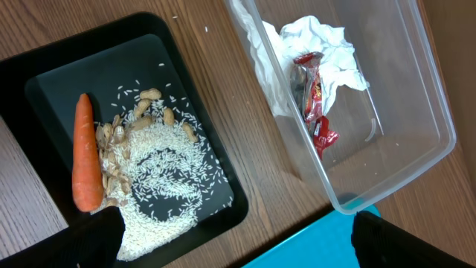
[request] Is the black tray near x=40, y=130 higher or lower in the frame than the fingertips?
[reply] Higher.
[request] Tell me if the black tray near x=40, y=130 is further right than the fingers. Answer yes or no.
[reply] No.
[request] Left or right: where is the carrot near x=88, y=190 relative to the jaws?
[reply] Left.
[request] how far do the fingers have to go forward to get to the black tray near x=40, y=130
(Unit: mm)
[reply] 177 mm.
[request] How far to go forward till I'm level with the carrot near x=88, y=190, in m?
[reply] 0.142 m.
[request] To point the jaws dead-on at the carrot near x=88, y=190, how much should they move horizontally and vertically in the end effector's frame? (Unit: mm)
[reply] 169 mm left; 102 mm down.
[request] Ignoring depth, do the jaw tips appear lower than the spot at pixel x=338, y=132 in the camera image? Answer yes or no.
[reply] Yes.
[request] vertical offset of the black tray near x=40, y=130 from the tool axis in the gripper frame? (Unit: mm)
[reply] 44 mm down.
